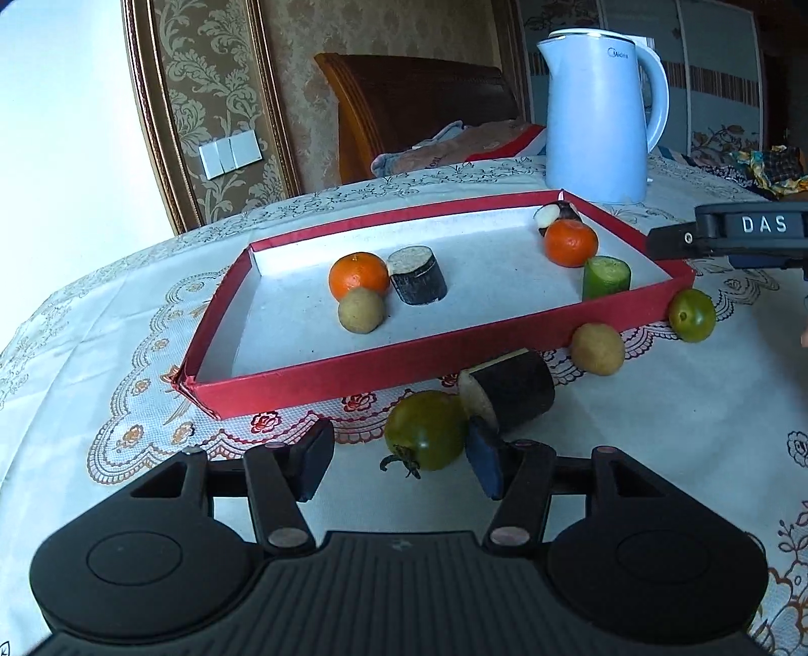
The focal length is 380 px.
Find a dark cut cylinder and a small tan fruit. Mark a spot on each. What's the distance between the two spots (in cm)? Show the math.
Dark cut cylinder: at (413, 269), depth: about 24.1 cm
Small tan fruit: at (360, 313), depth: about 22.9 cm
Offset across the image: about 4.4 cm
Depth offset = 24.1 - 22.9 = 1.2 cm
Total distance = sqrt(offset across the image^2 + depth offset^2) = sqrt(4.4^2 + 1.2^2) = 4.6 cm
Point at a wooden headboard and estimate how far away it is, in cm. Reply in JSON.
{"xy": [397, 103], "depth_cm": 123.3}
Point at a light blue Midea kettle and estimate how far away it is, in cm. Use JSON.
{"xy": [601, 142], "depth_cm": 37.5}
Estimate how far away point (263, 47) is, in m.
0.775
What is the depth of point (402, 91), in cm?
126.3
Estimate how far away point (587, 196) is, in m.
0.419
